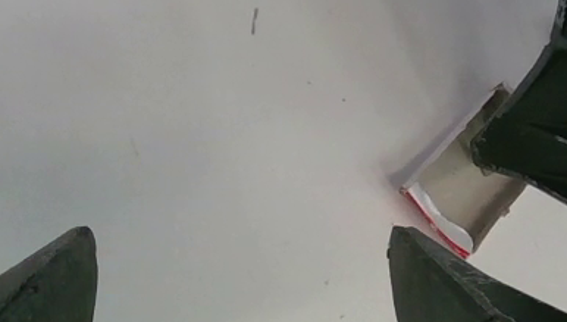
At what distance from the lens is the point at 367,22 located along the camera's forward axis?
0.924 feet

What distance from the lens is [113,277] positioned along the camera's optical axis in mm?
221

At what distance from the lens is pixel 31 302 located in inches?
3.99

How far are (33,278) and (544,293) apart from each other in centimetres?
22.7

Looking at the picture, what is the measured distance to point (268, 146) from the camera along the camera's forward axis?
0.826 feet

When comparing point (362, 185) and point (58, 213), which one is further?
point (362, 185)

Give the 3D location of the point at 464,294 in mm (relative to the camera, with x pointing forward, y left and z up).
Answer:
(101, -29, -21)

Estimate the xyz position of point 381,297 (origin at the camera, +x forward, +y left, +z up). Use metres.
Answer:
(0.249, -0.038, -0.053)

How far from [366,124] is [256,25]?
0.202 ft

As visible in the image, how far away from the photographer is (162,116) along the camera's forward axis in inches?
9.53

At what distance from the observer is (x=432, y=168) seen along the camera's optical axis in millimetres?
271

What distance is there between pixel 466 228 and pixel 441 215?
0.015 metres

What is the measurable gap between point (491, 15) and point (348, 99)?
0.292 ft

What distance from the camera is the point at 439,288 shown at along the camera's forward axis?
0.111 metres

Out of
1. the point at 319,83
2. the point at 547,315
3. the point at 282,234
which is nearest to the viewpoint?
the point at 547,315

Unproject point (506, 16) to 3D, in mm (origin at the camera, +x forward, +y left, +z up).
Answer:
(305, -105, 68)

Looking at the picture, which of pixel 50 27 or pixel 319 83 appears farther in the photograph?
pixel 319 83

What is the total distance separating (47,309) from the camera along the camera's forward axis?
109 mm

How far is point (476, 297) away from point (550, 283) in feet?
0.639

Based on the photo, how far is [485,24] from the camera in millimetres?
301

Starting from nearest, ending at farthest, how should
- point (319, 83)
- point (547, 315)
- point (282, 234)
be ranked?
point (547, 315) → point (282, 234) → point (319, 83)

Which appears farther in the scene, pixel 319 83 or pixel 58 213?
pixel 319 83

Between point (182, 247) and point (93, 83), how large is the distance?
7.1 cm
